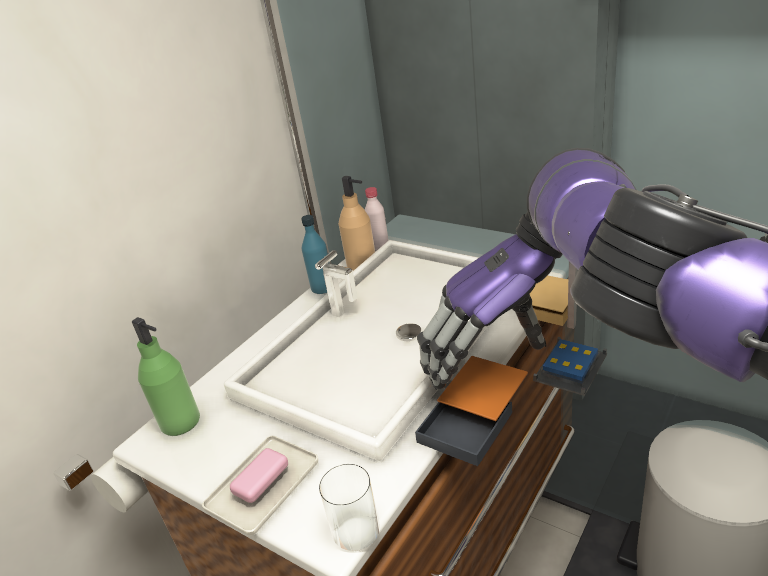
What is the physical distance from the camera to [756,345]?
46.6cm

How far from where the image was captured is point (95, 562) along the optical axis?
1.531 meters

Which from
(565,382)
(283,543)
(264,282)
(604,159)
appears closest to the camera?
(604,159)

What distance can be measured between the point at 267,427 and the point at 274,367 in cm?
14.9

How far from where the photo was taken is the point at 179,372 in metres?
1.197

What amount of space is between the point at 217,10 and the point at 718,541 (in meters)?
1.637

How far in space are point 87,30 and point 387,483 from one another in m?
1.026

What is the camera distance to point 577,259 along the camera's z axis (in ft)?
2.115

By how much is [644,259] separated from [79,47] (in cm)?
116.4

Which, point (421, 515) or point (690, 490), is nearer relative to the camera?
point (421, 515)

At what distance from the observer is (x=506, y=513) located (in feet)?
5.058

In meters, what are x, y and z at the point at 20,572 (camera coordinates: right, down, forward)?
(-0.774, 0.606, 1.373)

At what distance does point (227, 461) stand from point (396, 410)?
12.57 inches

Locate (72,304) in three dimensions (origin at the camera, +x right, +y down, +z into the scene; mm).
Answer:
(-650, 34, 1345)

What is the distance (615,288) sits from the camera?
21.59 inches

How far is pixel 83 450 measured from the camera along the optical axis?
1.440 metres

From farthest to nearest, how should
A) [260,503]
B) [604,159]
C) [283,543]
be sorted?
[260,503] > [283,543] > [604,159]

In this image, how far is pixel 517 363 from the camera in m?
1.420

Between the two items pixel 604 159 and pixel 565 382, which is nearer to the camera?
pixel 604 159

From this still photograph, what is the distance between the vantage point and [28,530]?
1.368 meters

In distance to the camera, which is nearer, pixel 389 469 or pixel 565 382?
pixel 389 469

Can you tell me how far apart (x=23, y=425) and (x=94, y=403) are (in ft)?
0.513

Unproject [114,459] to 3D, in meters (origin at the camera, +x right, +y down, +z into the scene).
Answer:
(-0.536, 0.341, 1.283)
